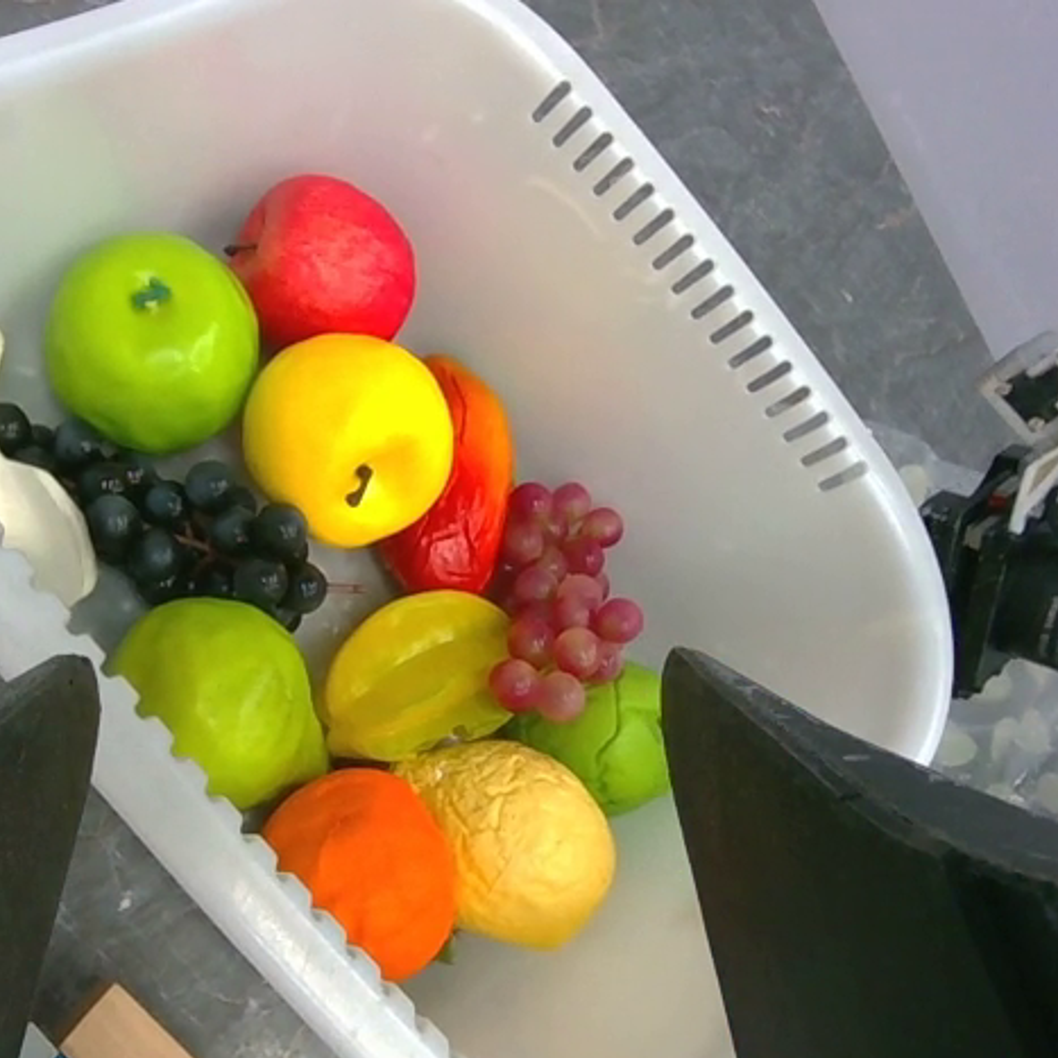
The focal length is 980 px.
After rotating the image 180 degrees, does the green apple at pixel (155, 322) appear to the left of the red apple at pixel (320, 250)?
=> No.
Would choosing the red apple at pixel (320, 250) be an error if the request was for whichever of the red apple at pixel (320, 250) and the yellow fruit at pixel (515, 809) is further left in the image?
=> No.
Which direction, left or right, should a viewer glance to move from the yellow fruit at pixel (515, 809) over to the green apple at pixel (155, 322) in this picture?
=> Left.
